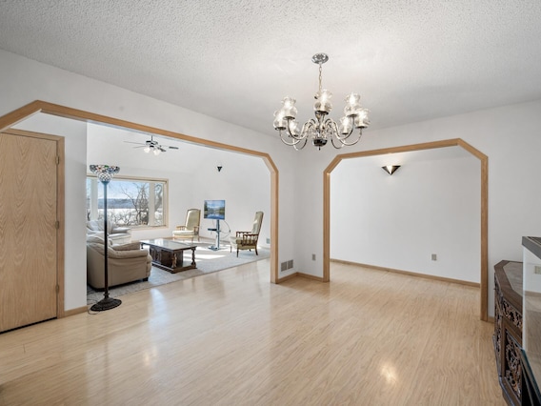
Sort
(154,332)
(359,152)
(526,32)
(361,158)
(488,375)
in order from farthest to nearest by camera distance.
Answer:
(361,158) → (359,152) → (154,332) → (488,375) → (526,32)

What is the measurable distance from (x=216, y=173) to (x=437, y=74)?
26.7 ft

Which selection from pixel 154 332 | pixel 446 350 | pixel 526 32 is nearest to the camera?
pixel 526 32

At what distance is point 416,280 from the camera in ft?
15.2

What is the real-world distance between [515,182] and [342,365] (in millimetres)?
2969

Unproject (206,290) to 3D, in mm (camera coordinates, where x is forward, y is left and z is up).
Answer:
(4259, 1062, -1456)

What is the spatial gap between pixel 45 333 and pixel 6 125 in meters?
2.27

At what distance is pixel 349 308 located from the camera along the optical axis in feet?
11.4

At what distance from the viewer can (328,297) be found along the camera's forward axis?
153 inches

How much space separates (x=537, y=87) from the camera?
8.18 ft

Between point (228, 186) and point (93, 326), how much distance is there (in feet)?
21.3

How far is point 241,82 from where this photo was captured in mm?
2564

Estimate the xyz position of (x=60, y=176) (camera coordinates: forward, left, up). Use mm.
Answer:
(3270, 2618, 329)

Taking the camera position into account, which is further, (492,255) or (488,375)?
(492,255)

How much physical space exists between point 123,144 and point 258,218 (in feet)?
14.4

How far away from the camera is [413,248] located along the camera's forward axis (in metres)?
4.92

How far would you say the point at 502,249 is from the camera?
118 inches

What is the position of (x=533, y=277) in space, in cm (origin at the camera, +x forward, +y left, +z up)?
(101, -111, -32)

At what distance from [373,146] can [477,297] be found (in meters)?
2.83

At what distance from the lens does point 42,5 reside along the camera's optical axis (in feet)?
5.26

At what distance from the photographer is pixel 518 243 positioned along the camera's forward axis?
2.92 metres

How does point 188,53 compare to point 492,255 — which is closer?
point 188,53

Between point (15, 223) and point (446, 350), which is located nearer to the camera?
point (446, 350)
